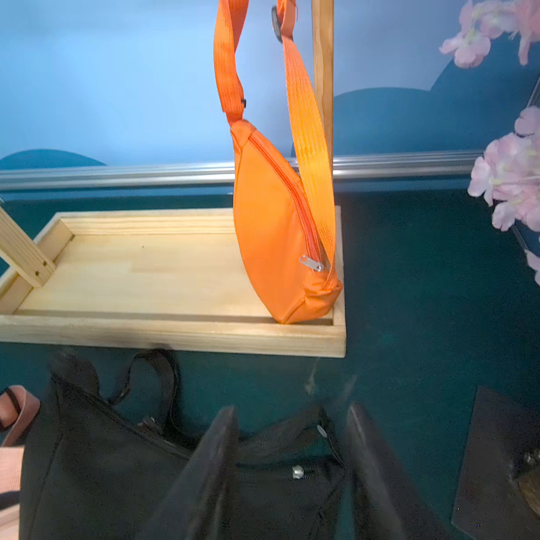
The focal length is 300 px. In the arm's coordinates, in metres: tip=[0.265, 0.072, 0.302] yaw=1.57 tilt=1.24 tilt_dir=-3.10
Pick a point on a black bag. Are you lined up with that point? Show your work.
Black bag: pixel (113, 467)
Going straight down, the gripper lands at: (319, 531)
Gap right in the picture ~ -0.208 m
Gap up in the picture ~ 0.043 m
Picture right, in the arm's axes = (cos(yaw), sin(yaw)) = (cos(1.57), sin(1.57)) = (0.001, 1.000)
Picture up, in the arm's axes = (-sin(yaw), cos(yaw)) = (-1.000, 0.001)
Move = gap right * picture right + gap up * picture up = -0.208 * (0.001, 1.000) + 0.043 * (-1.000, 0.001) = (-0.043, -0.208) m
New position = tip + move = (0.265, 0.072) + (-0.043, -0.208) = (0.222, -0.136) m
Distance to move = sqrt((-0.043)**2 + (-0.208)**2) = 0.212 m
Lined up (within 0.02 m)? 0.212 >= 0.02, so no
